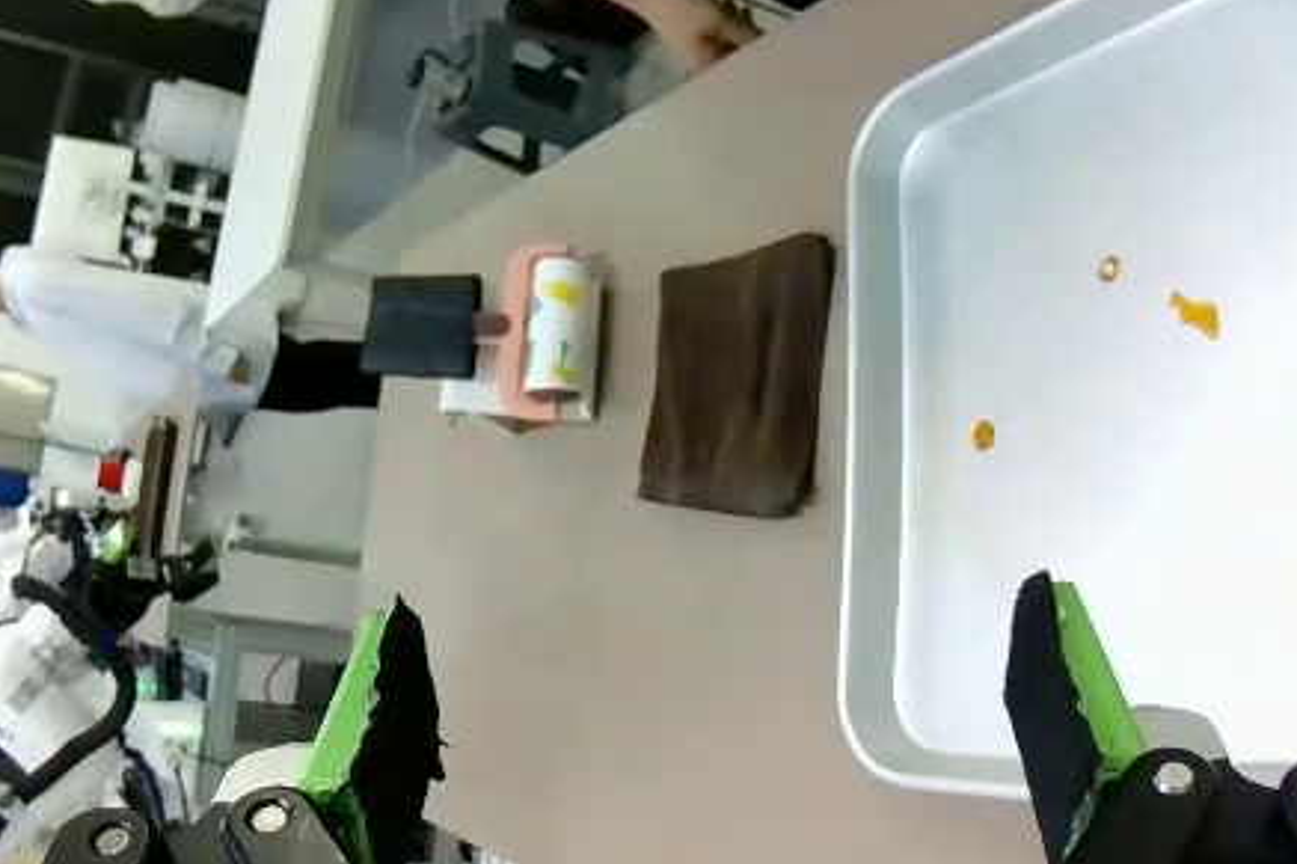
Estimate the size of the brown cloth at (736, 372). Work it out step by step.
Real size ≈ 15.9 cm
Opposite edges: (722, 513), (749, 253)
Apparent size = √((749 − 722)² + (513 − 253)²) = 261 px
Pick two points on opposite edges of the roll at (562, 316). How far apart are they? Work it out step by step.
Real size ≈ 10.6 cm
Opposite edges: (557, 402), (566, 257)
Apparent size = √((566 − 557)² + (402 − 257)²) = 145 px
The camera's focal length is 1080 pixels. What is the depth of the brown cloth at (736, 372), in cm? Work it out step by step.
Depth = focal length × real size ÷ apparent size = 1080 × 15.9 ÷ 261 = 65.8 cm
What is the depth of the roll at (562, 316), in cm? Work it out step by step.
Depth = focal length × real size ÷ apparent size = 1080 × 10.6 ÷ 145 = 79.0 cm
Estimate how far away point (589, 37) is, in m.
2.41
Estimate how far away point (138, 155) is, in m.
4.97
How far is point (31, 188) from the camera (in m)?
5.59
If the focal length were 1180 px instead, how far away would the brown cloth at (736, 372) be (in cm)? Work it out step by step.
Depth = focal length × real size ÷ apparent size = 1180 × 15.9 ÷ 261 = 71.9 cm
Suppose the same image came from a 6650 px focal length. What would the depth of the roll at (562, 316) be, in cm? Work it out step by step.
Depth = focal length × real size ÷ apparent size = 6650 × 10.6 ÷ 145 = 486.1 cm
